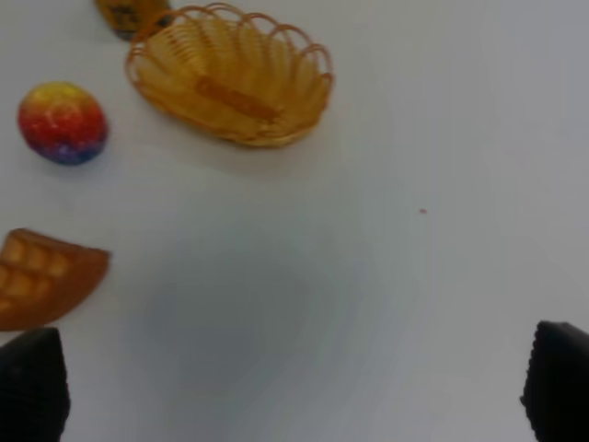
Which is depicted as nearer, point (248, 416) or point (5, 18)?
point (248, 416)

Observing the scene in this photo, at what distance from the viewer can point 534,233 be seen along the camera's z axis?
1.319ft

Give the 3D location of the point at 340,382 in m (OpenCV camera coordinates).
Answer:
(0.029, 0.106, 0.371)

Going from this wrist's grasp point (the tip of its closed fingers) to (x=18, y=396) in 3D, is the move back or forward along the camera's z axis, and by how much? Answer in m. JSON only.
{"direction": "back", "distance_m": 0.026}

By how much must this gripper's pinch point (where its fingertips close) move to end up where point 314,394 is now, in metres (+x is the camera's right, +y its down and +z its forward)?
(0.009, 0.084, 0.250)

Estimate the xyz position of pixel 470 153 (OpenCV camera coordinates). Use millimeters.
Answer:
(136, -54, 440)

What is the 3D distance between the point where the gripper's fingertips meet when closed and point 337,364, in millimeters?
266

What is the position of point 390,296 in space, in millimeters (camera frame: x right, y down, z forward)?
(66, 52, 394)

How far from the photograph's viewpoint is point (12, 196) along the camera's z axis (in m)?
0.478

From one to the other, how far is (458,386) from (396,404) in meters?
0.042

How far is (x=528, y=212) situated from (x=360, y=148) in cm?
13.6

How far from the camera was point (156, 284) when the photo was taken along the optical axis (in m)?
0.424

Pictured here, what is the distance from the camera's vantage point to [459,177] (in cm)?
43.1

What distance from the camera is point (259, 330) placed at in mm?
395

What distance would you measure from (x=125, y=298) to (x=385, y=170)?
22.2 centimetres

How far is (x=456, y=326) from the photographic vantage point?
37.8cm

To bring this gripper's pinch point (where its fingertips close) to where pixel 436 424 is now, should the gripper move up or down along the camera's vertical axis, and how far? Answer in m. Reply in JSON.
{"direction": "down", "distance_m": 0.096}

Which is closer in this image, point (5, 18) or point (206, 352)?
point (206, 352)

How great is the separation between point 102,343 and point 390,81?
0.314m

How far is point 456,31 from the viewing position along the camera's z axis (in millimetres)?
502

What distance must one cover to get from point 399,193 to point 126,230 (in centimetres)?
21.8

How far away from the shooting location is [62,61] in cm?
54.0

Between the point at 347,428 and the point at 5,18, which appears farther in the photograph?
the point at 5,18

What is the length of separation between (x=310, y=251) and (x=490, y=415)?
16.2cm

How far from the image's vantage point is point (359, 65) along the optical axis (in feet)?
1.629
